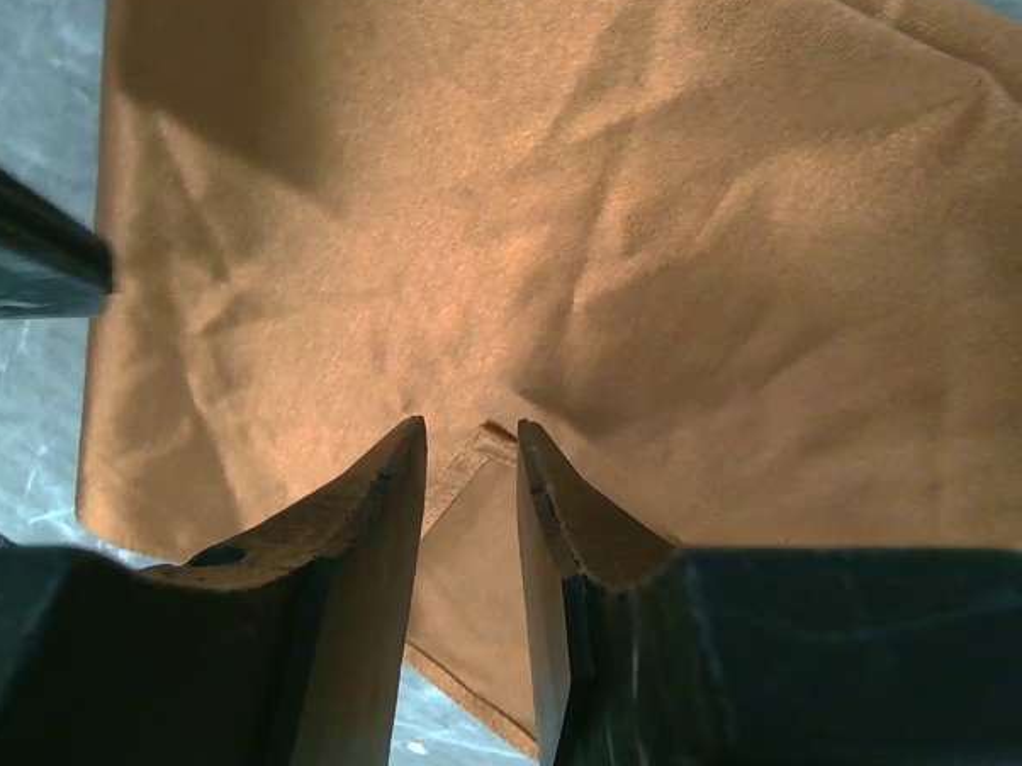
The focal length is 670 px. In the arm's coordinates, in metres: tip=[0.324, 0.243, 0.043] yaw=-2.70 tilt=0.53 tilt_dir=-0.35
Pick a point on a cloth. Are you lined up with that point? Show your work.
Cloth: pixel (669, 206)
Going straight down, the gripper lands at: (510, 380)
Gap right in the picture ≈ 0.034 m
Gap up in the picture ≈ 0.049 m
Picture right, in the arm's axes = (cos(yaw), sin(yaw)) = (cos(-2.70), sin(-2.70)) = (-0.904, -0.427)
Picture up, in the arm's axes = (-sin(yaw), cos(yaw)) = (0.427, -0.904)
Move = gap right × picture right + gap up × picture up = 0.034 × (-0.904, -0.427) + 0.049 × (0.427, -0.904) = (-0.010, -0.059) m
Goal = tip + move = (0.324, 0.243) + (-0.010, -0.059) = (0.314, 0.184) m
Length of the move = √((-0.010)² + (-0.059)²) = 0.060 m
Lined up (within 0.02 m)? 0.060 ≥ 0.02, so no
